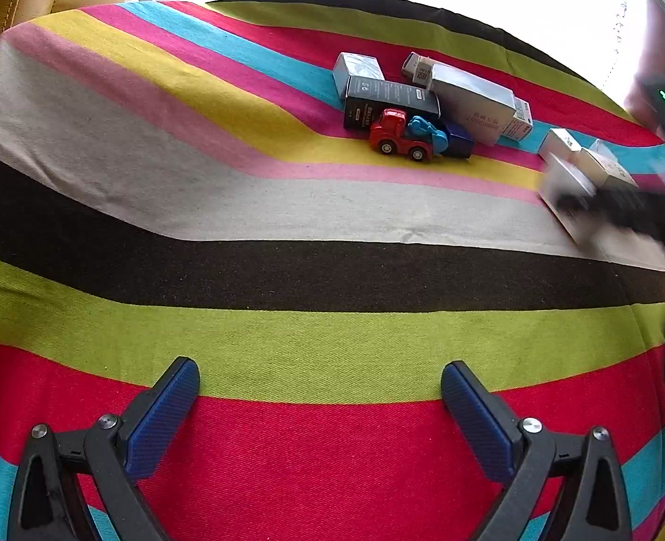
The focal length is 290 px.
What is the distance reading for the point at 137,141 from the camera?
0.360ft

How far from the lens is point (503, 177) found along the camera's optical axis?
18.8cm

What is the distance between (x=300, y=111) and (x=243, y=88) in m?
0.05

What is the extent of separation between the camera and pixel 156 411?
0.213ft

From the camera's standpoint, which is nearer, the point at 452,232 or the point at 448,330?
the point at 448,330

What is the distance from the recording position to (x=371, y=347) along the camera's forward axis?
104 mm

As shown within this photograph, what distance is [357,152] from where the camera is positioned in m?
0.19

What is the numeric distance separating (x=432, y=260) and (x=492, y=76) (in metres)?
0.27

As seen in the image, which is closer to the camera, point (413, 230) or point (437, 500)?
point (437, 500)

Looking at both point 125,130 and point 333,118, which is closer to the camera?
point 125,130

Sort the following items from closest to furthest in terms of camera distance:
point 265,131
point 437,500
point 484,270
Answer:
point 437,500
point 484,270
point 265,131

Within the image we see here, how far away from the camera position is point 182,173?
13.3 cm

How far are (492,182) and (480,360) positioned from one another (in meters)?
0.14

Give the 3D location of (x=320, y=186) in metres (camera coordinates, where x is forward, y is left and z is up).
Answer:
(0.161, 0.007, 0.048)

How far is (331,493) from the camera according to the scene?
0.07 m

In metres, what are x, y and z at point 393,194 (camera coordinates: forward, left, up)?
(0.161, -0.035, 0.044)

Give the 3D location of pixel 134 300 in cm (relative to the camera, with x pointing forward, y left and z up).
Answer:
(10.7, 8.8, -1.3)

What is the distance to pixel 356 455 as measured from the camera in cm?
8.0

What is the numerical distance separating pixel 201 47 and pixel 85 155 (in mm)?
124

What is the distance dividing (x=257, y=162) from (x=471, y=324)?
148 mm

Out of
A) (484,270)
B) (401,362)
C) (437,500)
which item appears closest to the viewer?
(437,500)

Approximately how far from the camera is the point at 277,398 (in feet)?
0.30

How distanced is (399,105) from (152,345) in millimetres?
213
